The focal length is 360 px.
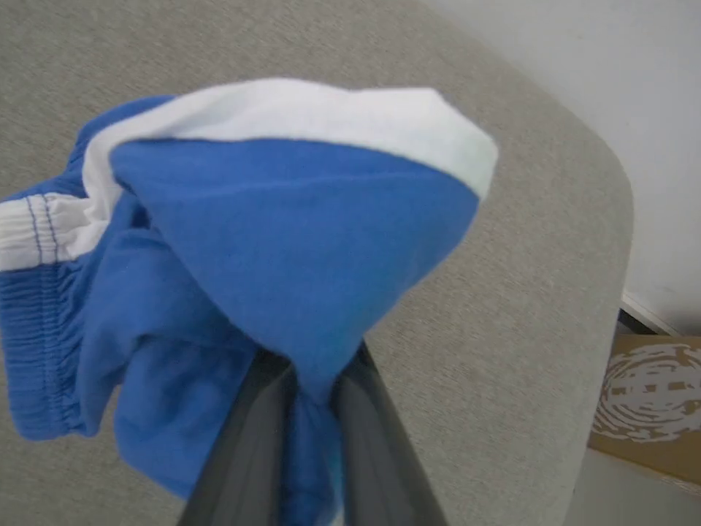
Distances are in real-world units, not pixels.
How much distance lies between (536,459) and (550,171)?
0.205m

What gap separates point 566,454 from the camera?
0.260 m

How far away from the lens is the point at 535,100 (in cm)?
29.5

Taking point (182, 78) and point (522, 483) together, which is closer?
point (182, 78)

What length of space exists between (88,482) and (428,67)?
1.032 ft

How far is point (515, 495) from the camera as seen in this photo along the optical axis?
0.787 ft

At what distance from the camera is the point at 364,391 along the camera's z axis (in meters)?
0.071

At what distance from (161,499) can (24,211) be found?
0.147 metres

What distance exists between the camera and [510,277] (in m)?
0.255

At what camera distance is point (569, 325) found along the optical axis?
0.273m

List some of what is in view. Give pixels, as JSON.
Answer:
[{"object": "garment", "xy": [286, 249]}, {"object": "brown cardboard box", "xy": [688, 409]}]

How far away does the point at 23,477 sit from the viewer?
0.145 m

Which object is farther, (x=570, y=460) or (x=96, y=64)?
(x=570, y=460)

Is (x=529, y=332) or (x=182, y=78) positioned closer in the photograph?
(x=182, y=78)

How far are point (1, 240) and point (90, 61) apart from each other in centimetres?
12.6

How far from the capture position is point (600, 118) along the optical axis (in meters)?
0.399

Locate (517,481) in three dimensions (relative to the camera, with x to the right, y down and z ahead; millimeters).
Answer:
(107, 141, 242)

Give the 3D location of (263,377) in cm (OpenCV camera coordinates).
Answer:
(-1.8, 2.3, 7.2)
